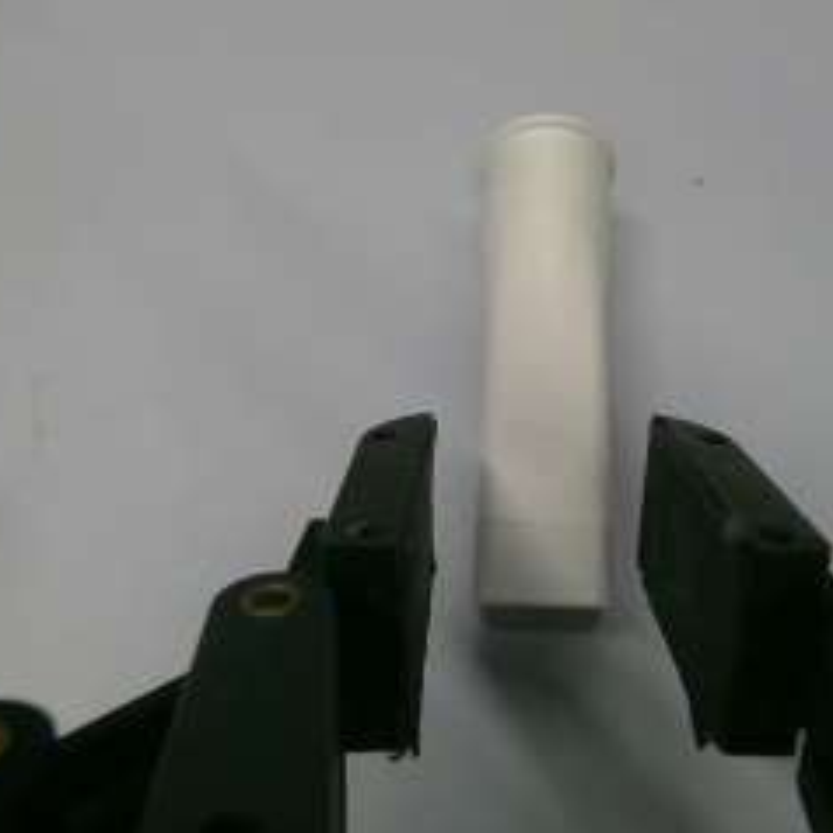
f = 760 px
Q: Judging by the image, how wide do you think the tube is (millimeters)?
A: 16 mm
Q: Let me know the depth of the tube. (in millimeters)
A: 99 mm
